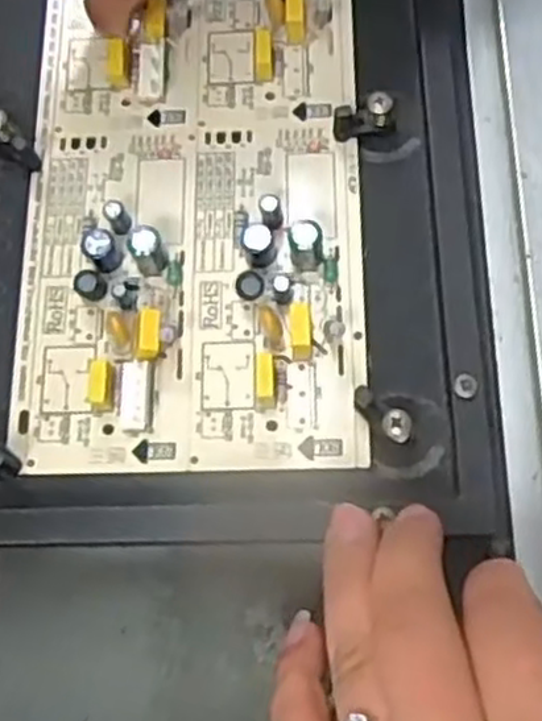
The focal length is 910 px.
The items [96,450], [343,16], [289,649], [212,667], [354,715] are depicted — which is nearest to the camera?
[354,715]

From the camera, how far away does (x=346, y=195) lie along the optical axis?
280mm

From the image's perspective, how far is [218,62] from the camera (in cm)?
29.6

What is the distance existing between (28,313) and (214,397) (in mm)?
64

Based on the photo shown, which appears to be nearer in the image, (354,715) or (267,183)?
(354,715)

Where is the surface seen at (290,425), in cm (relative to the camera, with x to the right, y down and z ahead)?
(0.6, 1.8, 26.3)

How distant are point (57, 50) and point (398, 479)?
0.596 ft

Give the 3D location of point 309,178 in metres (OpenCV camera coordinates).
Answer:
(0.012, -0.057, 0.282)

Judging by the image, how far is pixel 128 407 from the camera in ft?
0.873

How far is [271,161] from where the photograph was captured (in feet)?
0.935

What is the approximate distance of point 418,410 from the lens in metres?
0.261

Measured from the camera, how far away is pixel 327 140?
28.5 cm

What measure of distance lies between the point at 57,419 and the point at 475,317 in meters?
0.126

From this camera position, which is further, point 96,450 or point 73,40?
point 73,40

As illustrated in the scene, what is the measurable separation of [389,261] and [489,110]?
5.8 centimetres

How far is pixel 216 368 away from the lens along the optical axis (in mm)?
268

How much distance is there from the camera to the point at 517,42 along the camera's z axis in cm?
28.2

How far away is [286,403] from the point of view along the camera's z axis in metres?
0.264

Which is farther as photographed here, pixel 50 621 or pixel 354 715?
pixel 50 621

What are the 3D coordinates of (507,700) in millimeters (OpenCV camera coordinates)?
(47, 67, 184)

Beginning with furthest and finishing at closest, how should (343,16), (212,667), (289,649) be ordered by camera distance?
(212,667)
(343,16)
(289,649)

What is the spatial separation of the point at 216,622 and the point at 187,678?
2.2 centimetres
